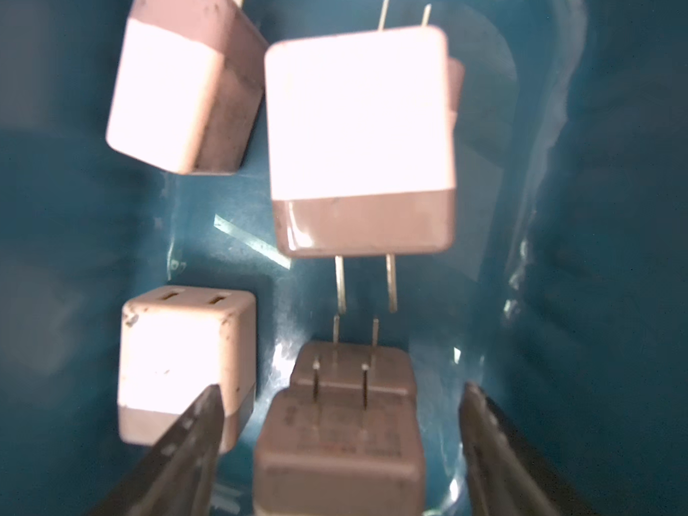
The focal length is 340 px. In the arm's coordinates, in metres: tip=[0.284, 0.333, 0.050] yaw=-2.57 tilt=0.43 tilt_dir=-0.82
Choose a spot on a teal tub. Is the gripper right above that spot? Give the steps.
Teal tub: at (652, 190)
Going straight down, the gripper lands at: (346, 415)
Gap right in the image ≈ 0.075 m
Gap up in the image ≈ 0.059 m
Image right, in the arm's axes = (cos(yaw), sin(yaw)) = (cos(-2.57), sin(-2.57)) = (-0.841, -0.541)
Image up, in the arm's axes = (-sin(yaw), cos(yaw)) = (0.541, -0.841)
Move = gap right * image right + gap up * image up = 0.075 * (-0.841, -0.541) + 0.059 * (0.541, -0.841) = (-0.031, -0.090) m
New position = tip + move = (0.284, 0.333) + (-0.031, -0.090) = (0.253, 0.243) m
Length of the move = sqrt((-0.031)^2 + (-0.090)^2) = 0.095 m
Lined up (within 0.02 m)? 0.095 >= 0.02, so no
